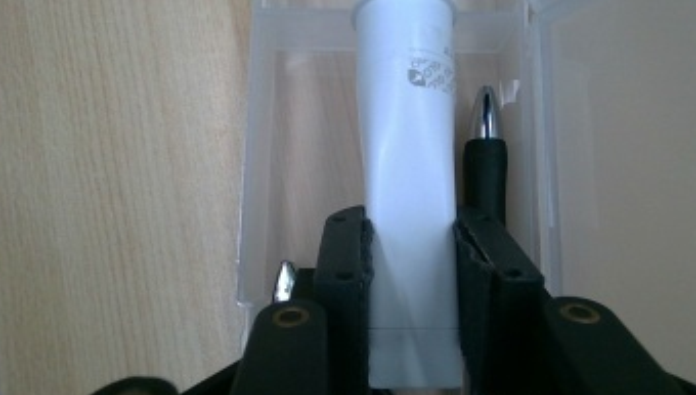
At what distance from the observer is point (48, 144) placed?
134 millimetres

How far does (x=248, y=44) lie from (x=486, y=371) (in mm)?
112

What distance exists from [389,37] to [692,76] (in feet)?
0.34

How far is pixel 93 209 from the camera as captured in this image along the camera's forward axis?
0.13 metres

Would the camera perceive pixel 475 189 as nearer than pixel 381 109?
No

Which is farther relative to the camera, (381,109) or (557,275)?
(557,275)

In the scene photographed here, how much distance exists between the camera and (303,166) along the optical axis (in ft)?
0.42

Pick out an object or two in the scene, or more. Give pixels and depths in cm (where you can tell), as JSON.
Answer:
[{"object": "clear box", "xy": [252, 170]}, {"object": "pen", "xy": [488, 170], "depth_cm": 11.6}, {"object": "white tube", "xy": [406, 150], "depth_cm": 8.2}]

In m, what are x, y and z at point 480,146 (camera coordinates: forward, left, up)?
(0.117, -0.035, 0.014)

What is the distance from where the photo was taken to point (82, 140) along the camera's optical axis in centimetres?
13.3

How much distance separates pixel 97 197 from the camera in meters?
0.13

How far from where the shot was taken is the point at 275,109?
0.13m

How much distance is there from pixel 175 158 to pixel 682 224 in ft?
0.48

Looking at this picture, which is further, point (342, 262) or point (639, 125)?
point (639, 125)

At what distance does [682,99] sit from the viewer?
12.7cm

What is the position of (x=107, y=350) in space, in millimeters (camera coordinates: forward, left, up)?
(123, 66, -42)

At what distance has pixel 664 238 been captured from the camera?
4.75 inches

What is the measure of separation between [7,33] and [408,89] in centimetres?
13.1
